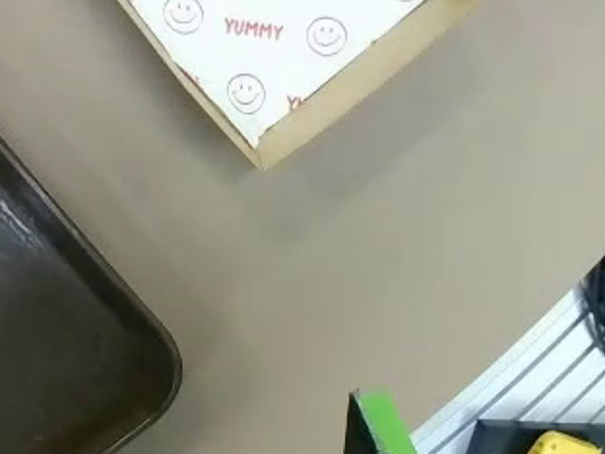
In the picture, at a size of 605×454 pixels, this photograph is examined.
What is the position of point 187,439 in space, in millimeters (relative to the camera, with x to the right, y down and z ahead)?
(-54, 104, 329)

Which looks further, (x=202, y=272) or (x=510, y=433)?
(x=510, y=433)

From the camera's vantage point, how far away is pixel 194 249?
316 millimetres

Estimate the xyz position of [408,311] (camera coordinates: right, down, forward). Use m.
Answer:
(0.053, 0.041, 0.344)

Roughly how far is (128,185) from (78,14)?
0.261 ft

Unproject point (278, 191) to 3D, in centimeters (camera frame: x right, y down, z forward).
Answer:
(-1.1, -1.6, 32.0)

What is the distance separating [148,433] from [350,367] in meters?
0.10

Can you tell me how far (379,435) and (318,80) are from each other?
21.4cm

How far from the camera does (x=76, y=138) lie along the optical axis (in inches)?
11.66

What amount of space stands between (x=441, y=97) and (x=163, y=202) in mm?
140

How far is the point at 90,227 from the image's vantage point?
0.30m

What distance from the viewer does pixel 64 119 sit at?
0.29m

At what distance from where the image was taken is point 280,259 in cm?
32.5

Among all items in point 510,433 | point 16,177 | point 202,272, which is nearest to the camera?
point 16,177

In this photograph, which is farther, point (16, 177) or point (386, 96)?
point (386, 96)

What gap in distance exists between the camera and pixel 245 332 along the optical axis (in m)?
0.33

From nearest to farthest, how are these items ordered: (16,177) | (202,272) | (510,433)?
(16,177) < (202,272) < (510,433)

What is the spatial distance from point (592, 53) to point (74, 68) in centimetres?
26.3

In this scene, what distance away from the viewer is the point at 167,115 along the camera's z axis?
11.94 inches

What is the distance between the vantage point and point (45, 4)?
0.929 feet

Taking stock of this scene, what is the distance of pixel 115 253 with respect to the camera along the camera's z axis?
1.011 ft

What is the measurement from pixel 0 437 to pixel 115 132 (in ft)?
0.52
